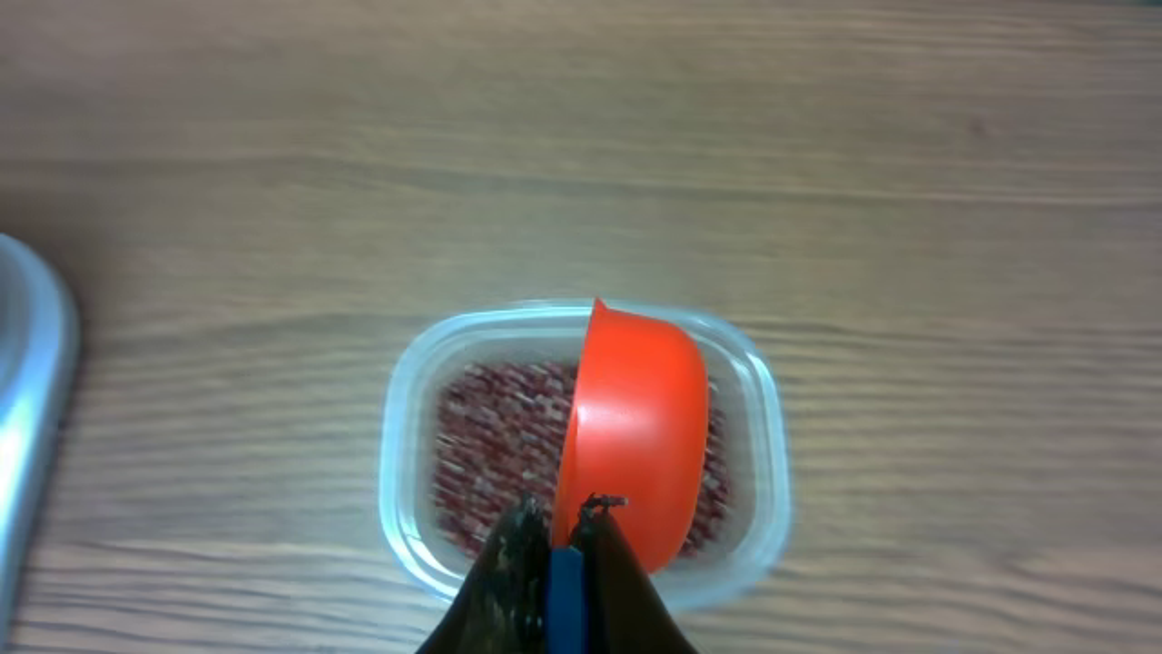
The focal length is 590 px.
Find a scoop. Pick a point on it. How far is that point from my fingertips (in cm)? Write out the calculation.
Where the fingertips would meet: at (574, 540), depth ~ 9.5 cm
Scoop: at (636, 438), depth ~ 11.5 cm
Ahead = object depth - fingertip depth = 11.5 - 9.5 = 2.0 cm
Right of the fingertips ~ 1.2 cm
Down from the fingertips ~ -1.2 cm
Distance = sqrt(ahead**2 + right**2 + down**2) = sqrt(2.0**2 + 1.2**2 + (-1.2)**2) = 2.6 cm
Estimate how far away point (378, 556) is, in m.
0.283
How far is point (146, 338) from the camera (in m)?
0.314
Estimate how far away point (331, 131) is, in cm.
36.2
